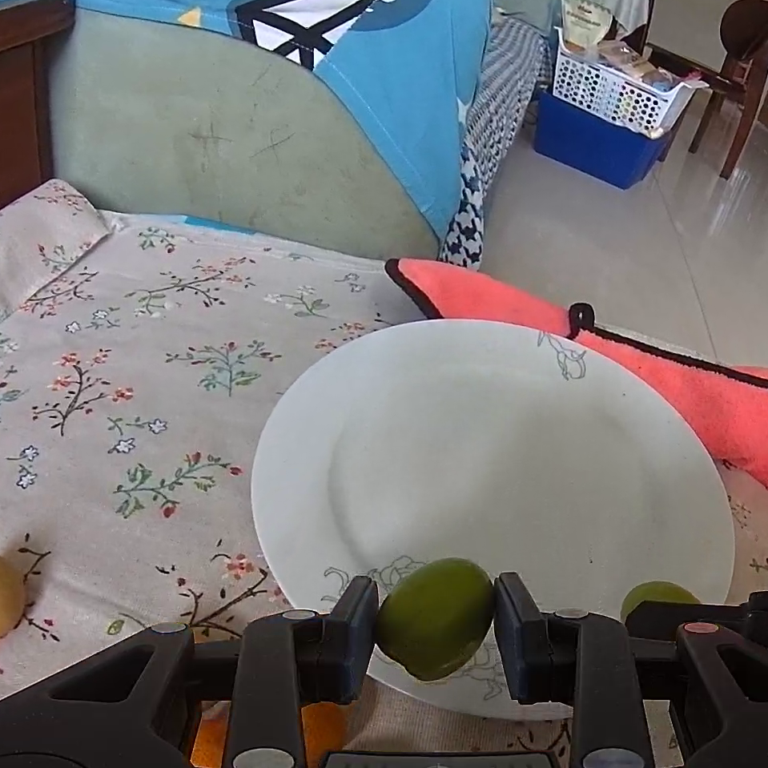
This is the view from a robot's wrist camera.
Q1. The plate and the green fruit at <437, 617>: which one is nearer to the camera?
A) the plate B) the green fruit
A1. B) the green fruit

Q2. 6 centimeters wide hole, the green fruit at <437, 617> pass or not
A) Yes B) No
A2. A) Yes

